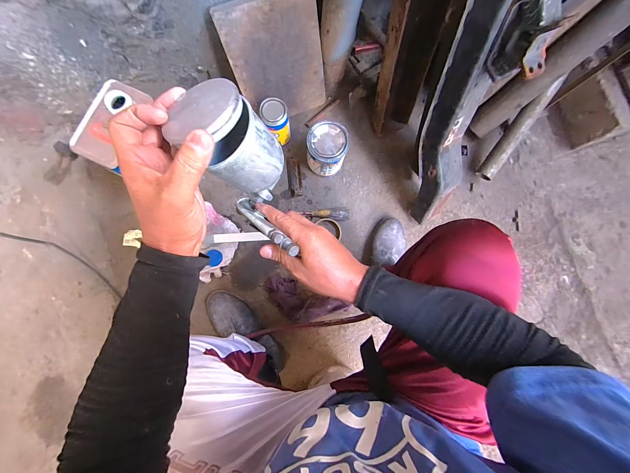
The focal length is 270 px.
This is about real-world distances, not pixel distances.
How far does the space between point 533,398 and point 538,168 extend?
0.87m

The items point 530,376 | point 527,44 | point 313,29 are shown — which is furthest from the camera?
point 313,29

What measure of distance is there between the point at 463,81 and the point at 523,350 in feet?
1.41

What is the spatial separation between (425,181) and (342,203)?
0.23 meters

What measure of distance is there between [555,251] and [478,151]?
38.5 centimetres

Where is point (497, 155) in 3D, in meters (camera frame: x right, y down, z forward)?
(0.517, -0.230, 0.755)

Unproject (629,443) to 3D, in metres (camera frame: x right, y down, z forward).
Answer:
(0.204, 0.135, 0.173)

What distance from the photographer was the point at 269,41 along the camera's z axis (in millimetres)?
613

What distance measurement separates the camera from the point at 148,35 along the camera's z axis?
576 millimetres

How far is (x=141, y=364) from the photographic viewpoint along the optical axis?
0.24 metres

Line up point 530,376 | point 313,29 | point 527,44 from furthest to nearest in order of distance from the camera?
point 313,29 → point 527,44 → point 530,376

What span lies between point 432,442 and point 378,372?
21.9 cm

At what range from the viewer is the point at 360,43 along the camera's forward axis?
806 millimetres

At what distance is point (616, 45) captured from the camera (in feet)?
2.16

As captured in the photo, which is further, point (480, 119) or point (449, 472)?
point (480, 119)

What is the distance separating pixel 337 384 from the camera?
1.449ft

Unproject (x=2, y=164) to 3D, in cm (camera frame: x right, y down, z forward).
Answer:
(-87.5, -20.1, 74.6)

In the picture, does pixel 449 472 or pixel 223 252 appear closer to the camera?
pixel 449 472

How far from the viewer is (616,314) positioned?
80.2 centimetres

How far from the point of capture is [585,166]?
0.82 meters

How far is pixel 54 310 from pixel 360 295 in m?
0.87

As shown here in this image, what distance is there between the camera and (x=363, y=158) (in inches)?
31.54

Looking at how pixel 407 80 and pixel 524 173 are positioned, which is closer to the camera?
pixel 407 80
